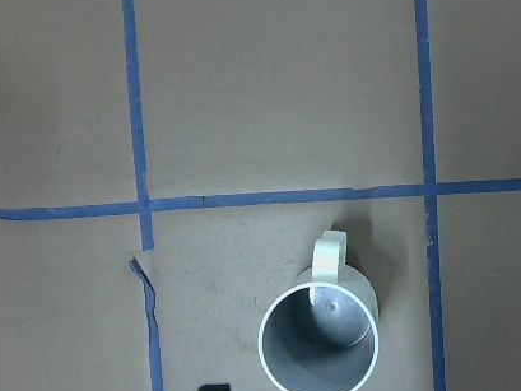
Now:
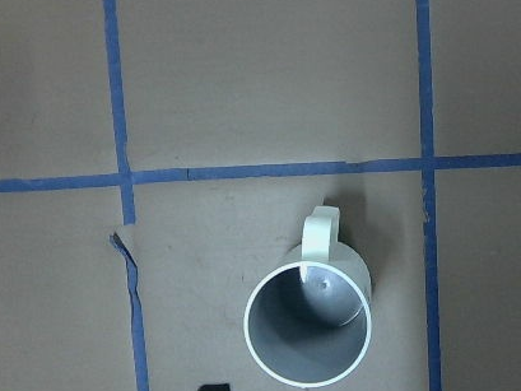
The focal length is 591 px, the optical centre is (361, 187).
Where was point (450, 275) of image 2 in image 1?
[453, 296]
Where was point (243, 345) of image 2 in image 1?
[256, 366]
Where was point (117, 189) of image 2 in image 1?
[136, 216]
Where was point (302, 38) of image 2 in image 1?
[311, 73]
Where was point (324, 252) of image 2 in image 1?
[333, 274]
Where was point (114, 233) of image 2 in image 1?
[133, 259]
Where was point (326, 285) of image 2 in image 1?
[335, 307]
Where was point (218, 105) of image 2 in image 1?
[232, 136]
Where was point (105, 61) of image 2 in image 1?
[126, 97]
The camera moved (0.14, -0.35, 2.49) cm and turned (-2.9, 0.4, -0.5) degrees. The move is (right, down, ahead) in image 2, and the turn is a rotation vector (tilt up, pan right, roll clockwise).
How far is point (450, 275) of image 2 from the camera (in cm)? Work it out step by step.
In image 1: (453, 296)
Lens distortion: small
Without the rotation = (453, 296) rotated by (2.9, -0.4, 0.5) degrees = (447, 266)
Disparity in y = 266 - 275 = -9 px, too small to triangulate
Estimated depth ≈ 47.0 cm
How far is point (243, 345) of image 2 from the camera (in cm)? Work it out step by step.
In image 1: (256, 366)
Lens distortion: small
Without the rotation = (256, 366) rotated by (2.9, -0.4, 0.5) degrees = (252, 333)
Disparity in y = 333 - 345 = -12 px
Pixels from centre = 333 - 187 = 146 px
Depth = (focal length · move down - pixels from centre · move ahead) / disparity = (591 · (-0.35) - 146 · 2.49) / (-12) = (-206.85 - 363.54) / (-12) = -570.39 / (-12) = 47.5 cm
